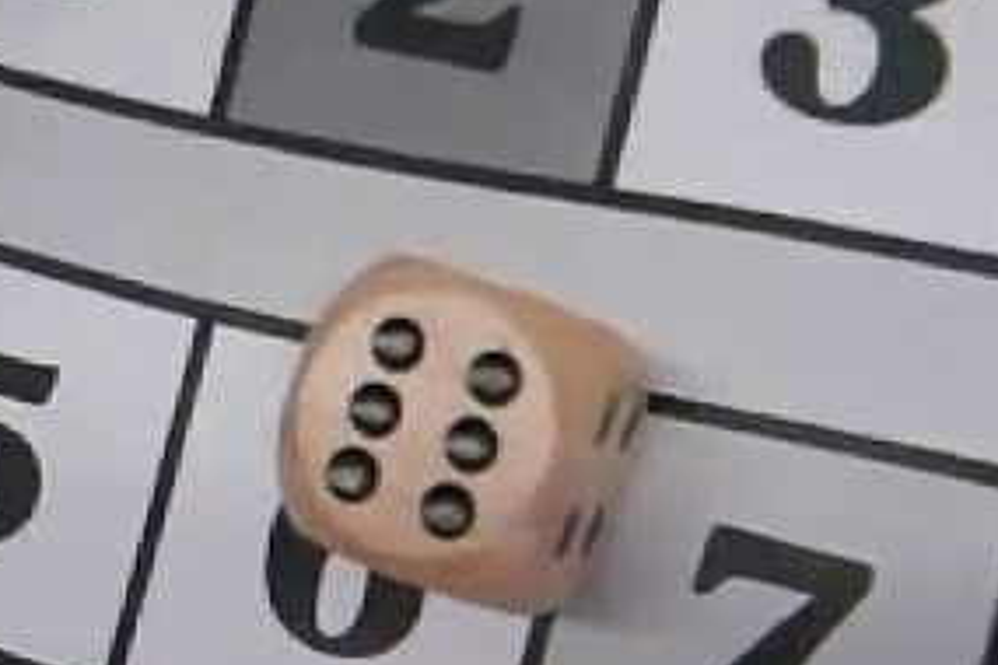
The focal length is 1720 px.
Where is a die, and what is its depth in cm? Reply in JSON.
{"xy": [463, 414], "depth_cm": 15.8}
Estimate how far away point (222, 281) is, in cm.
19.7
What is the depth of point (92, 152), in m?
0.201
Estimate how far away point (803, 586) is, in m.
0.180
